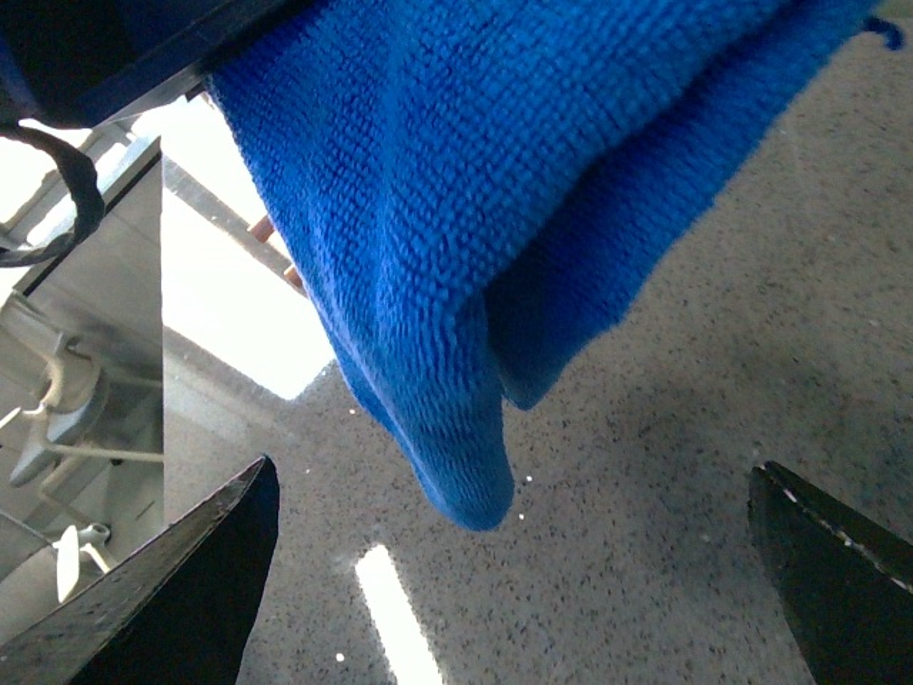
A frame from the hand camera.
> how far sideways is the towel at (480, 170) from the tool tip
left by 0.5 cm
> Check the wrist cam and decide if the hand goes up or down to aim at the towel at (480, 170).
up
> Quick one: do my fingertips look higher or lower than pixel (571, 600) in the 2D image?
higher
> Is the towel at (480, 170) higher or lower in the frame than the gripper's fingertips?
higher
